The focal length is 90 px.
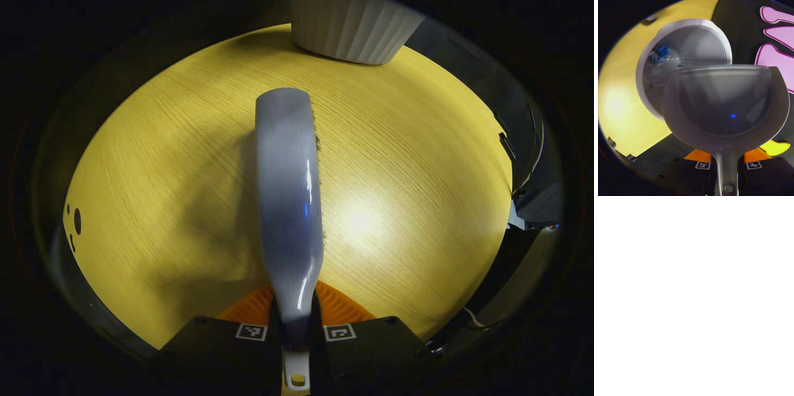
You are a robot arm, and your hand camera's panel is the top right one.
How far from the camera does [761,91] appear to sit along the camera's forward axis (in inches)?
4.76

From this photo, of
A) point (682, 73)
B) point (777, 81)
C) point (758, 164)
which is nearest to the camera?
point (758, 164)

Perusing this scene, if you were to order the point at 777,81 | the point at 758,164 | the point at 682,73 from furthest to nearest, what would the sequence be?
the point at 682,73 > the point at 777,81 > the point at 758,164

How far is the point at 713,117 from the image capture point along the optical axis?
0.144 m

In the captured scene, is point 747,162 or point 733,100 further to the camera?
point 733,100

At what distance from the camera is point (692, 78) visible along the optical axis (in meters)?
0.158

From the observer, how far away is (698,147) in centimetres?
9.6

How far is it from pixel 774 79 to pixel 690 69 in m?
0.158

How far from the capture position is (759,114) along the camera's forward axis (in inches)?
4.57

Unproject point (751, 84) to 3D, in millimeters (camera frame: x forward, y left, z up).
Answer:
(127, -91, 28)

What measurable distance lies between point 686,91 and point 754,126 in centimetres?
13.7

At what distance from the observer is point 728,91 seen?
5.50 inches

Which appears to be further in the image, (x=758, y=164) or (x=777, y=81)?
(x=777, y=81)

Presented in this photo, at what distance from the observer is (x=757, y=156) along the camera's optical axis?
2.18 inches

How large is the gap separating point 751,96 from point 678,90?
5.14 inches

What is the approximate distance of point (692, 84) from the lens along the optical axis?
0.158 m

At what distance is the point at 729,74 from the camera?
0.137 metres

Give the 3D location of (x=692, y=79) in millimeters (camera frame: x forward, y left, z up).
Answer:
(158, 7, 38)

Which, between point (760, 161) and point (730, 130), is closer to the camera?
point (760, 161)

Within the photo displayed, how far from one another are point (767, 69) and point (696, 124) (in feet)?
0.571

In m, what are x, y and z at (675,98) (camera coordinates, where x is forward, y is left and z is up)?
(0.156, 0.036, 0.000)

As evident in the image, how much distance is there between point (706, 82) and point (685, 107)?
0.062 m

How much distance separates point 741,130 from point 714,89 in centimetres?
9.0
